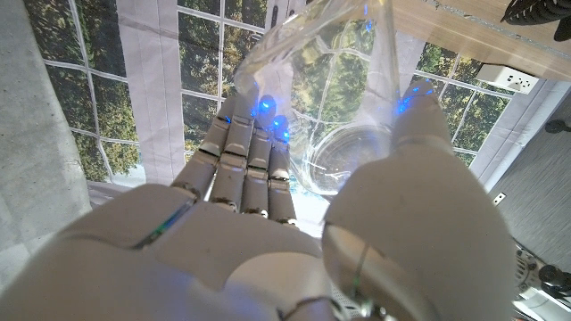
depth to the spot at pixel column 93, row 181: 763 millimeters
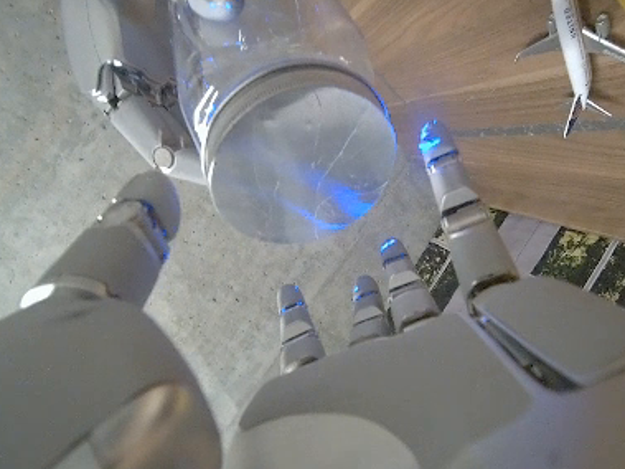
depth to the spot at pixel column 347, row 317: 1044 millimeters
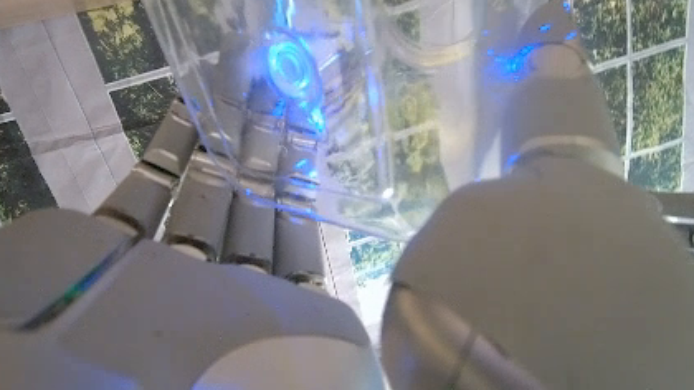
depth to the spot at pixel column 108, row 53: 542 millimeters
